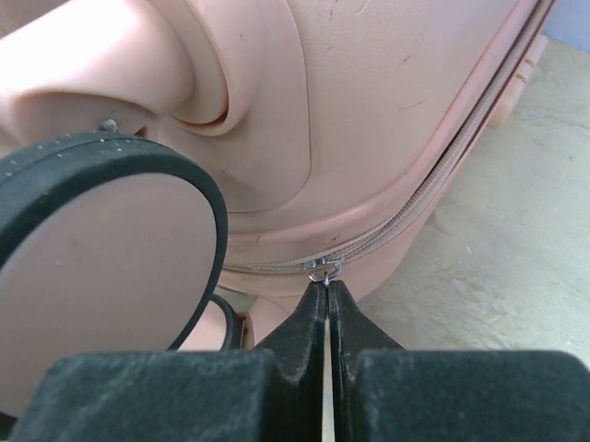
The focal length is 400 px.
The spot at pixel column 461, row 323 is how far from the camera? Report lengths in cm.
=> 24.2 cm
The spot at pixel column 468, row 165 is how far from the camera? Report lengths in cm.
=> 30.7 cm
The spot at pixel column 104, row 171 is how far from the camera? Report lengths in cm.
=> 9.5 cm
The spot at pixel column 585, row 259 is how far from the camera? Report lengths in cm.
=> 25.7 cm
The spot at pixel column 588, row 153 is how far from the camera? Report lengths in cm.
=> 30.4 cm
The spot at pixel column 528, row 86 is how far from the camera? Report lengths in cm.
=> 35.0 cm
